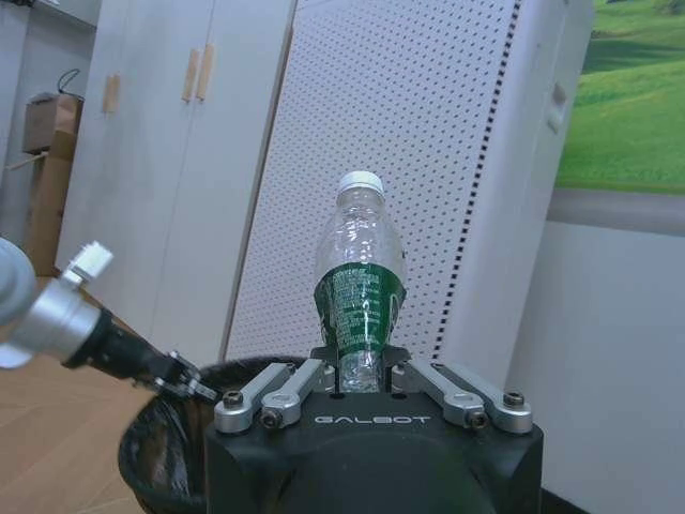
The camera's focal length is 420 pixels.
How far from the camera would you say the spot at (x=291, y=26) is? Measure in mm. About 1021 mm.
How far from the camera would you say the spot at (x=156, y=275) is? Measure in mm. About 1333 mm.
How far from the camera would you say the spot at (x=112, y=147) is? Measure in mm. About 1668 mm.
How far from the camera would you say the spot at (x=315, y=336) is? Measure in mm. About 802 mm.
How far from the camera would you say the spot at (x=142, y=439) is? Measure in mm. About 429 mm.
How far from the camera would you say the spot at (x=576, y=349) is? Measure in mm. About 966 mm.
